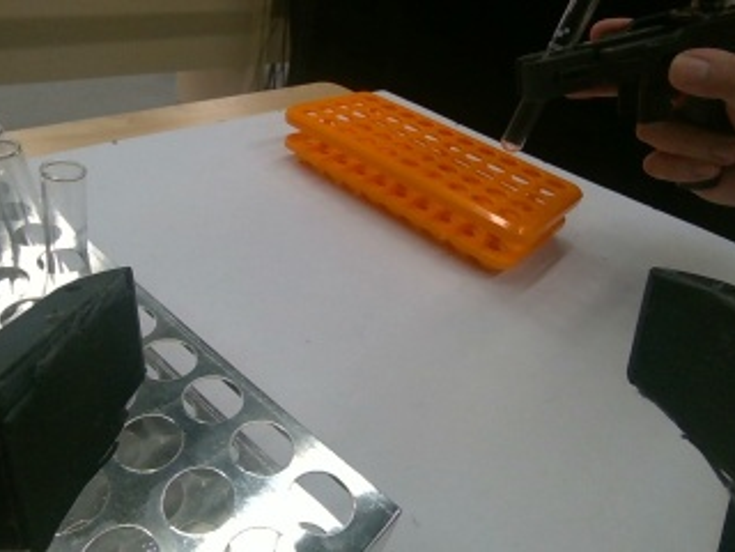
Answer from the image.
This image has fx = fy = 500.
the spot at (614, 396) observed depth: 0.306 meters
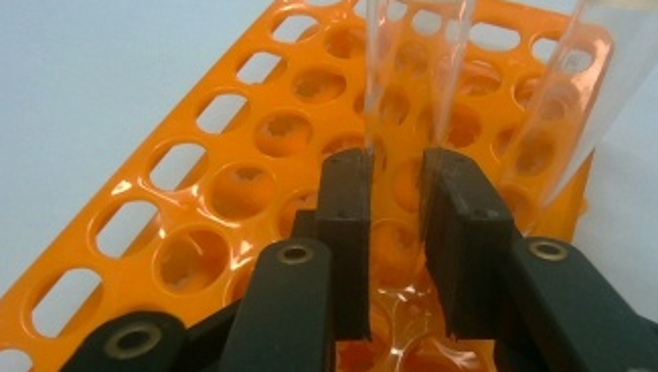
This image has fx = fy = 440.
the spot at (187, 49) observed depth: 0.238 meters
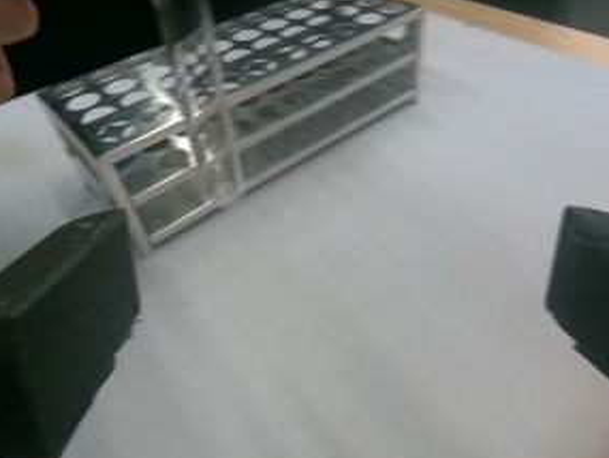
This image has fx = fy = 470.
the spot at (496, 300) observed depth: 0.232 meters
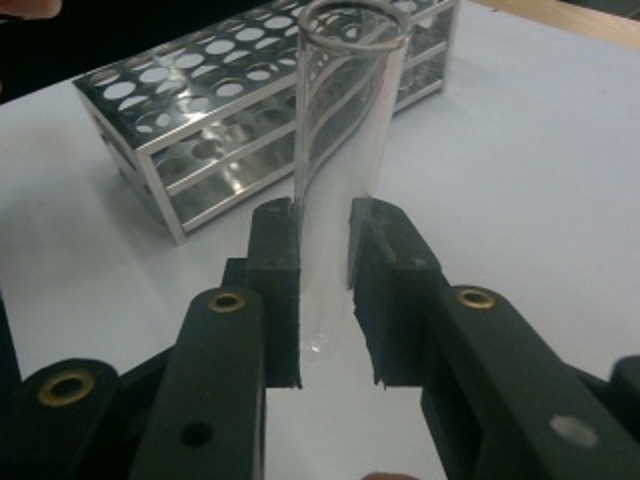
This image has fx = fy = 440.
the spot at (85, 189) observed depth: 0.304 meters
